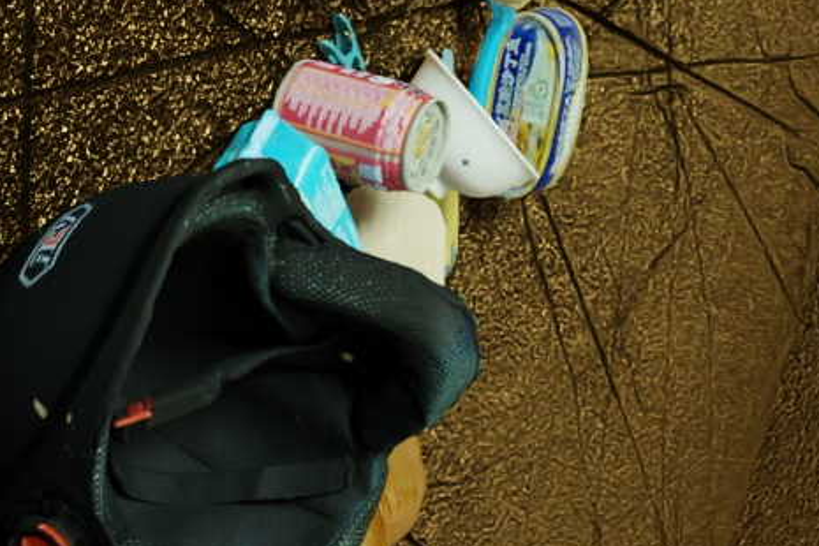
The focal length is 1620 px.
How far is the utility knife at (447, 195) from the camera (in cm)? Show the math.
Opposite edges: (447, 47), (447, 281)
Physical size across the line of sight ≈ 17.8 cm
Apparent size = 281 - 47 = 234 px
Depth = focal length · physical size / apparent size = 1620 · 17.8 / 234 = 123.2 cm
